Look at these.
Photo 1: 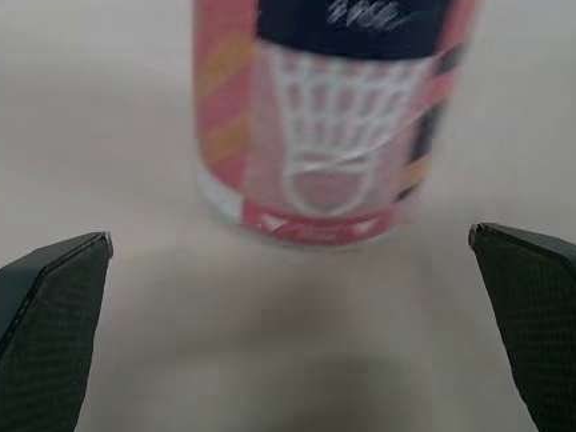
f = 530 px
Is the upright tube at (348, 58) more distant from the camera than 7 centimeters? Yes.
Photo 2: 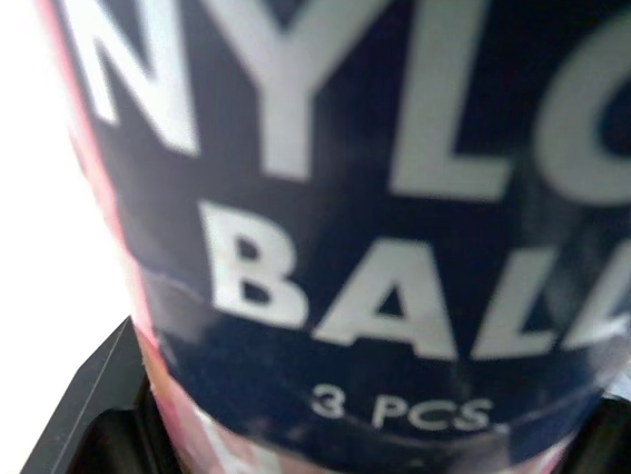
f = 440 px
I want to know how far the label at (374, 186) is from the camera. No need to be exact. 4 centimeters.
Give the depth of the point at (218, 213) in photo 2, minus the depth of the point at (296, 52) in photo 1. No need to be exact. -6 centimeters.
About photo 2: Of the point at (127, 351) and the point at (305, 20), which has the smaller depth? The point at (305, 20).
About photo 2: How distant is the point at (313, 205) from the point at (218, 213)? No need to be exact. 1 centimeter.
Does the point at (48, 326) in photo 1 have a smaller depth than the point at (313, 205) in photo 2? No.
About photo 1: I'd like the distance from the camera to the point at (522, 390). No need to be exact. 9 centimeters.
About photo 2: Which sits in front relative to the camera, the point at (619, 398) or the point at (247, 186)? The point at (247, 186).
